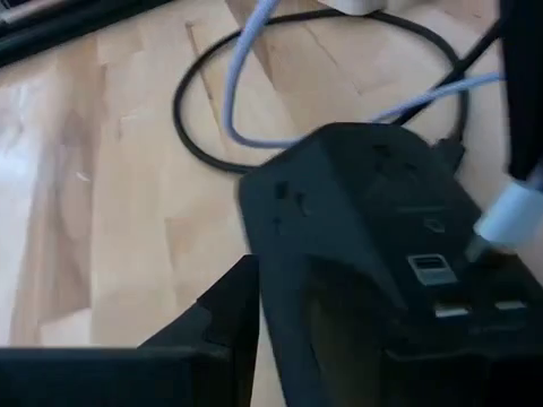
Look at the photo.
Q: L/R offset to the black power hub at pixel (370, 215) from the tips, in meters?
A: right by 0.026
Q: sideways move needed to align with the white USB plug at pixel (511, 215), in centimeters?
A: right by 5.6
